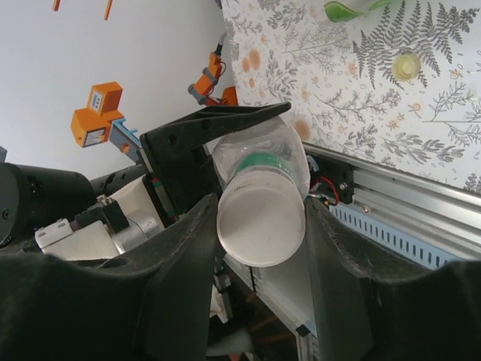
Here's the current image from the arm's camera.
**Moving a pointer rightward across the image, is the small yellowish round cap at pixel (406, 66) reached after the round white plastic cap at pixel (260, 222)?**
yes

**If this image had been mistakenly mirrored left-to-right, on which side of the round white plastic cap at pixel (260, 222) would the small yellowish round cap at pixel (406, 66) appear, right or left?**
left

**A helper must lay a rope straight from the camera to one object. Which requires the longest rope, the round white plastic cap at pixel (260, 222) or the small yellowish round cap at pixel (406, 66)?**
the small yellowish round cap

